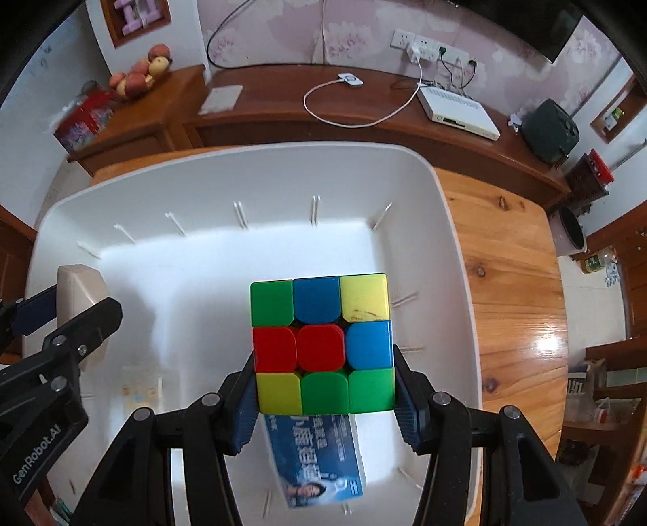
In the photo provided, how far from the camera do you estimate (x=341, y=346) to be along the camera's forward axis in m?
0.088

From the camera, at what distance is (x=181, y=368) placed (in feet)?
0.542

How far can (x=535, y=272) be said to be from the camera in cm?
22.7

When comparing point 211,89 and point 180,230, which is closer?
point 180,230

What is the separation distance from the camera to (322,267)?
198 mm

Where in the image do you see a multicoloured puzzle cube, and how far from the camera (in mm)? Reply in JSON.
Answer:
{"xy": [322, 343], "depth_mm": 89}

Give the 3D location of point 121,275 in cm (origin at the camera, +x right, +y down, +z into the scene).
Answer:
(-19.4, -1.0, 17.6)

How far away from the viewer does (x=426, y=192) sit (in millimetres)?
138

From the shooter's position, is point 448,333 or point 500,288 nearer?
point 448,333

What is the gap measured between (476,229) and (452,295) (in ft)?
0.502

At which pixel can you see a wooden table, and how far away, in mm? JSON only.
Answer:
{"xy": [513, 283], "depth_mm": 218}

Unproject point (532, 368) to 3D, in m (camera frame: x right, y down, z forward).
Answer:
(0.227, 0.092, 0.196)

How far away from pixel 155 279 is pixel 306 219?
0.468 feet

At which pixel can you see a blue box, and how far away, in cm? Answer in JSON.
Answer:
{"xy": [320, 461], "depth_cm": 13.0}

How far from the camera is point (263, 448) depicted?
15.7 cm

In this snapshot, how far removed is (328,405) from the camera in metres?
0.085

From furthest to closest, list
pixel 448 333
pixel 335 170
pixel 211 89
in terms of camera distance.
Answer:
pixel 211 89 → pixel 335 170 → pixel 448 333

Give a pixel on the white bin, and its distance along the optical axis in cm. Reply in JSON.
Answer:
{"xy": [457, 250], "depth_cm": 11.8}

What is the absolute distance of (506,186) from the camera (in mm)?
866

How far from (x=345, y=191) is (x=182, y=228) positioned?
0.451ft

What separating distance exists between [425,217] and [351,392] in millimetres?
114
